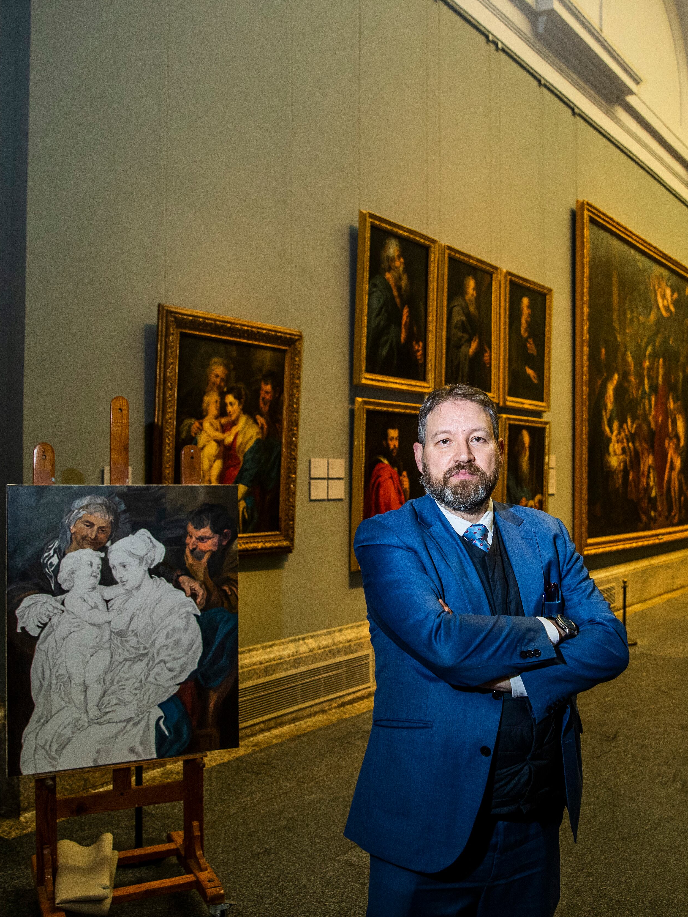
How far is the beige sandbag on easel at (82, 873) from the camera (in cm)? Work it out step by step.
Edge pixels: (104, 833), (104, 915)
Real span ≈ 31.4 cm
Apparent span = 915 - 833 = 82 px
Focal length ≈ 870 px
Distance from the camera = focal length · real span / apparent span = 870 · 31.4 / 82 = 333.1 cm
